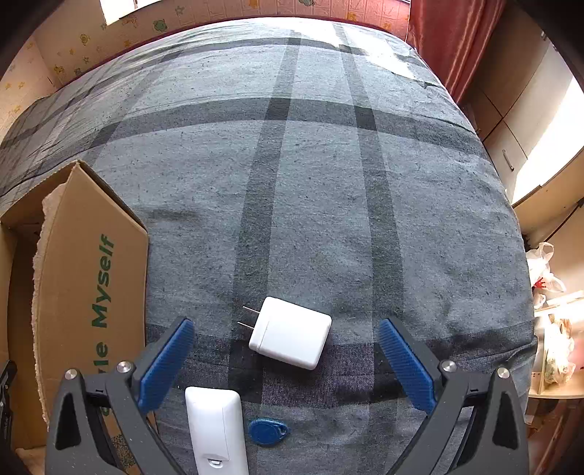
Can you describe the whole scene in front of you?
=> I'm looking down at a bed-like surface covered with a dark grey checked fabric, with a few small items lying on it between my fingers. An open cardboard box with green lettering stands on the left. Red fabric hangs at the top, and wooden furniture with some clutter is on the right.
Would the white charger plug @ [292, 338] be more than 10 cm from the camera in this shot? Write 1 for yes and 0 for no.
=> 1
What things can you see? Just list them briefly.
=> White plug, white remote-like object, small blue fob, cardboard box, grey checked cloth, red fabric, wooden furniture
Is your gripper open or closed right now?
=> Open
